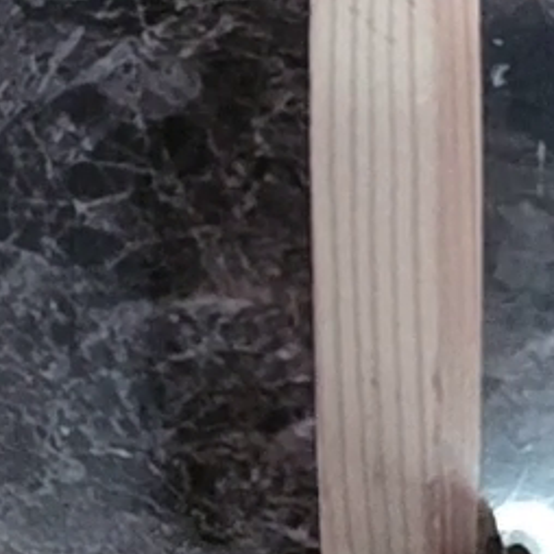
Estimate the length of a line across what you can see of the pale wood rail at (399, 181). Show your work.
Physical span ≈ 2.3 cm
Edges: (312, 181), (483, 181)
Apparent span = 483 - 312 = 171 px
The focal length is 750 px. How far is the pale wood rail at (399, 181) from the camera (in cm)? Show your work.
Distance from the camera = focal length · physical span / apparent span = 750 · 2.3 / 171 = 10.1 cm
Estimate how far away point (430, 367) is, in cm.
9.3
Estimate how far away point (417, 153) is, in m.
0.094
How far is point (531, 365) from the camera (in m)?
0.101
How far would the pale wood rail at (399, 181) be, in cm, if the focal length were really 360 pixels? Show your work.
Distance from the camera = focal length · physical span / apparent span = 360 · 2.3 / 171 = 4.8 cm
